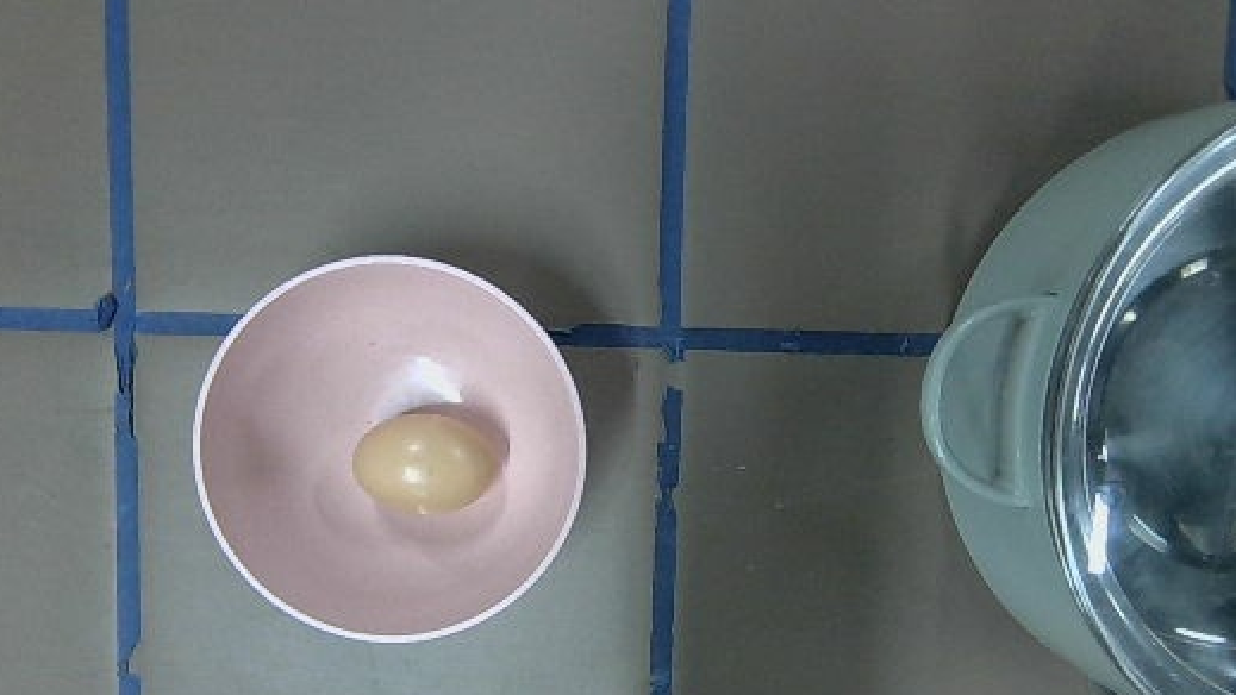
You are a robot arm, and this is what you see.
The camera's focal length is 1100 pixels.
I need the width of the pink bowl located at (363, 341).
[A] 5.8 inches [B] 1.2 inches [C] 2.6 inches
[A]
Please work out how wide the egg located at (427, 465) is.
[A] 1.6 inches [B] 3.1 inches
[A]
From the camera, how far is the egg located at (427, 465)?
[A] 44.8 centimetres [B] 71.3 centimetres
[A]
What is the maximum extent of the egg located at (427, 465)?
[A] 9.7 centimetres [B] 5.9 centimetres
[B]
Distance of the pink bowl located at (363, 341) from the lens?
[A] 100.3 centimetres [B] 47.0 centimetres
[B]
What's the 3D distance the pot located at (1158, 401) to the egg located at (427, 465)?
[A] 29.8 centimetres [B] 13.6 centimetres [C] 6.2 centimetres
[A]
